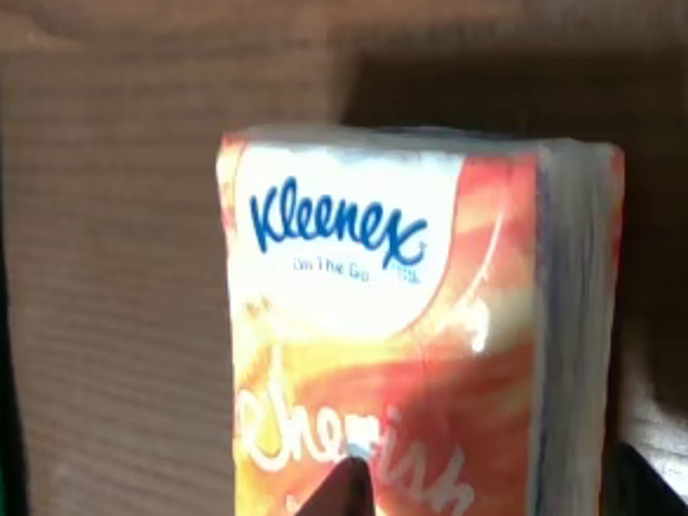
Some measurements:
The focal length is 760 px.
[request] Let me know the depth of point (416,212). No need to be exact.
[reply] about 3 inches
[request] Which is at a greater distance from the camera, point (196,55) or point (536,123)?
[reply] point (196,55)
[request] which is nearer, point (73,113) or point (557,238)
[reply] point (557,238)
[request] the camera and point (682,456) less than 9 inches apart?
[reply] yes
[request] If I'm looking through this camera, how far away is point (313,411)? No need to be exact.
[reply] about 4 inches
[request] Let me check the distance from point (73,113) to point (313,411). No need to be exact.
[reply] about 4 inches
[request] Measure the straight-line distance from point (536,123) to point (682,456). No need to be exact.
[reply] about 2 inches
